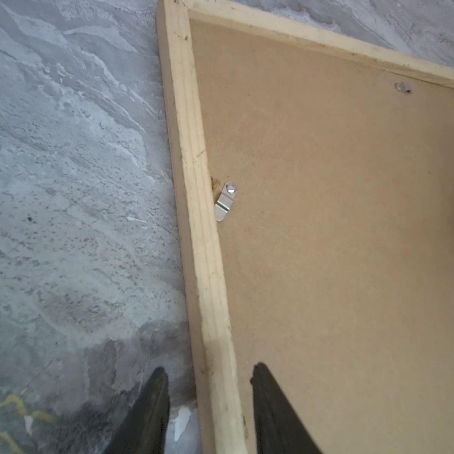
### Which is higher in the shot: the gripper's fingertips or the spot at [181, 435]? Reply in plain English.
In the shot, the gripper's fingertips appear higher than the spot at [181, 435].

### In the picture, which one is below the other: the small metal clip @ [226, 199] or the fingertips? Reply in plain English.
In the picture, the fingertips are below the small metal clip @ [226, 199].

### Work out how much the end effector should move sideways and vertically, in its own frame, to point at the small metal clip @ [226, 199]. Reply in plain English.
The sideways and vertical offset from the gripper's axis to the small metal clip @ [226, 199] is 1 centimetre to the right and 4 centimetres up.

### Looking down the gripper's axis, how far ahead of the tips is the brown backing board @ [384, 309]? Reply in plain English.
7 centimetres along the approach axis.

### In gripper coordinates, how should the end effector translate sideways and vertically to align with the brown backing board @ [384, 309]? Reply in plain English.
The gripper should go 12 centimetres to the right and 3 centimetres down.

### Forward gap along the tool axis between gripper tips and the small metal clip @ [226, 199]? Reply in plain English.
7 centimetres forward.

